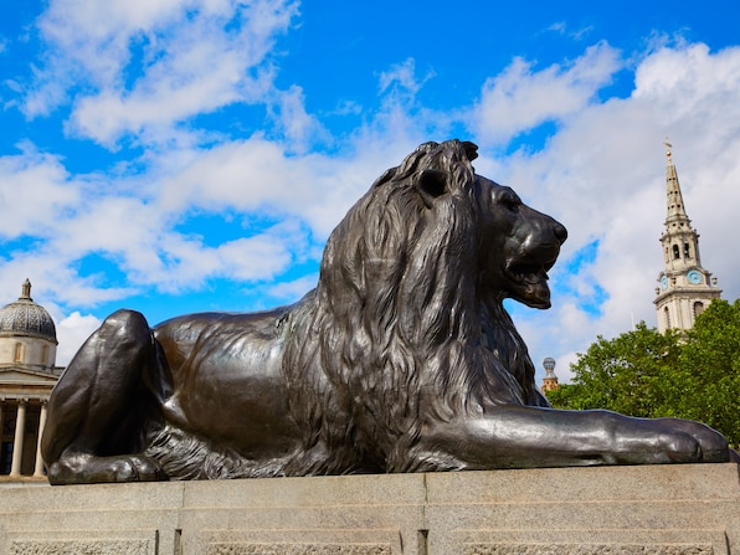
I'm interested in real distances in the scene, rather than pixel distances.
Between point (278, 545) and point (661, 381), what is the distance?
30.8 meters

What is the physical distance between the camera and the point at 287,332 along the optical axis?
16.6 ft

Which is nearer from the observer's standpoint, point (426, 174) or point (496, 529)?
point (496, 529)

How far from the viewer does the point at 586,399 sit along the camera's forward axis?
36149 mm

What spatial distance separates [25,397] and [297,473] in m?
66.0

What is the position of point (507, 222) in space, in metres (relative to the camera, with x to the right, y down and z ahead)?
(0.85, -0.34, 5.10)

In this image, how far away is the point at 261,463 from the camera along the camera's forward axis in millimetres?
4939

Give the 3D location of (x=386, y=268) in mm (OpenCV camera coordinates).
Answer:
(95, -49, 4691)

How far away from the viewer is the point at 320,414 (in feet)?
15.2

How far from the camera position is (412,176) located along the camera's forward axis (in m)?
5.03

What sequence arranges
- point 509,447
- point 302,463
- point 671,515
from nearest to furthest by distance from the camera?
point 671,515 < point 509,447 < point 302,463

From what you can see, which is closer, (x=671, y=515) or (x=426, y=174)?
(x=671, y=515)

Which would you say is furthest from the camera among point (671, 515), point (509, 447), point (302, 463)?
point (302, 463)

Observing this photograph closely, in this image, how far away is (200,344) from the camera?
17.7 feet

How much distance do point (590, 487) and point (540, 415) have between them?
1.54 feet

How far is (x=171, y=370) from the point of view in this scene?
5463 mm

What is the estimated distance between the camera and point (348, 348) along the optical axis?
15.2 feet

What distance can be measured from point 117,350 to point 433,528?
253cm

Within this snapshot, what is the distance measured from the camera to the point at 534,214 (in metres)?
5.19

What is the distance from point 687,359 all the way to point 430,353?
31.2 meters

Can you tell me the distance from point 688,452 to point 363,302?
6.28 ft

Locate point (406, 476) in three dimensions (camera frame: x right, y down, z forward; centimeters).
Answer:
(18, 96, 398)

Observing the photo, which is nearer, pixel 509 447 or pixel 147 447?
pixel 509 447
